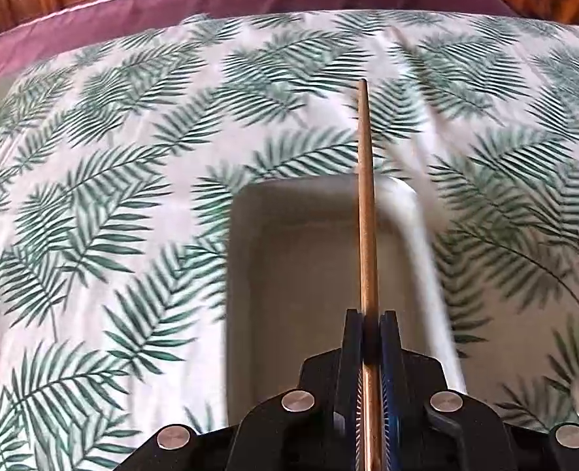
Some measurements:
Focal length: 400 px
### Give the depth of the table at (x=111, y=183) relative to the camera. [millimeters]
362 mm

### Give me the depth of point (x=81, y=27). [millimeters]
879 mm

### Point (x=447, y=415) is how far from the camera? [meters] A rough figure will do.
0.07 m

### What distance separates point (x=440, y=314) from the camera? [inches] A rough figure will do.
8 in

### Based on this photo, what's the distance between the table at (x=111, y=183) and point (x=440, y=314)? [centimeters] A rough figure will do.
31 cm

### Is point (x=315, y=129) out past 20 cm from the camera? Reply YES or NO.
YES

